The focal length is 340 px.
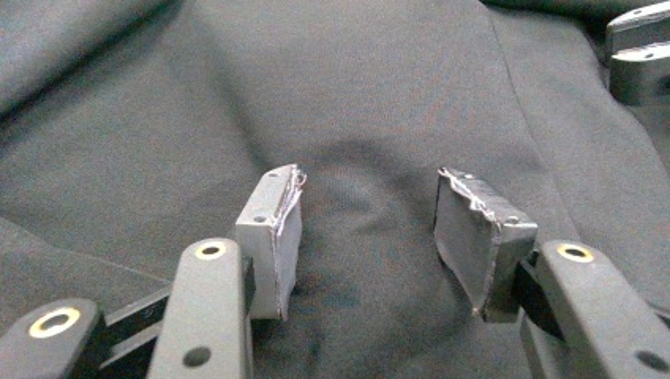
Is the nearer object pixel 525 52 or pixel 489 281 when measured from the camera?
pixel 489 281

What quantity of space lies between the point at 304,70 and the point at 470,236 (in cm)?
11.0

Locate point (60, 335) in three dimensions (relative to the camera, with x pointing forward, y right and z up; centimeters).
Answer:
(5.3, -4.3, -2.3)

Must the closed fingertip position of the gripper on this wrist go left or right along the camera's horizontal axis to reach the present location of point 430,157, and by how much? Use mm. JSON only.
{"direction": "right", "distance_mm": 31}

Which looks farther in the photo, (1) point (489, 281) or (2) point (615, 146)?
(2) point (615, 146)

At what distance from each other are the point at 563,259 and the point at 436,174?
0.264 ft

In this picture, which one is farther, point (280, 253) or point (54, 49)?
point (54, 49)

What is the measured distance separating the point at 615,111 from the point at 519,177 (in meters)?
0.084

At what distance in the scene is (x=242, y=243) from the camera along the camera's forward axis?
0.074 m

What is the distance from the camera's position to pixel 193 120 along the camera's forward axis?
143 millimetres

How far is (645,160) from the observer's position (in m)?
0.170

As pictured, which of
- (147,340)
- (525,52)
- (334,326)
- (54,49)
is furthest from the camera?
(525,52)

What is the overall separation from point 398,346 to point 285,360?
0.107 feet

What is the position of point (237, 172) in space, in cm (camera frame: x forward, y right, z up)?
(13.2, -3.8, 0.7)

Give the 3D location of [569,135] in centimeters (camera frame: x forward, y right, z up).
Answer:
(17.4, 12.0, 2.8)

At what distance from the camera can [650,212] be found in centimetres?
15.4

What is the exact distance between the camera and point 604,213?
6.03 inches

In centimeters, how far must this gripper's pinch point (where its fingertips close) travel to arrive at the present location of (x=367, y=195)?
2.2

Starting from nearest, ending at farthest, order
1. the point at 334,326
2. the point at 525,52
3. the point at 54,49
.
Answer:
the point at 334,326, the point at 54,49, the point at 525,52

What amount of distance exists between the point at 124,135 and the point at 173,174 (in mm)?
30

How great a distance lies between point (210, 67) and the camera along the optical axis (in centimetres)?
15.8

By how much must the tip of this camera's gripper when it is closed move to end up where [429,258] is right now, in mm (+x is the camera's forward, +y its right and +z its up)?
(5, 22, -21)

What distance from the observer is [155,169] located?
0.422 feet

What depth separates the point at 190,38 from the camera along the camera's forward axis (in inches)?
6.46

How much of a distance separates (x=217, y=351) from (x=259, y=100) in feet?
0.391

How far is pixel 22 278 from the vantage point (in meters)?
0.093

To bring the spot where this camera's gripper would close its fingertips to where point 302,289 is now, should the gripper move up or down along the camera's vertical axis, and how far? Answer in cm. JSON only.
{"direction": "down", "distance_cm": 2.9}
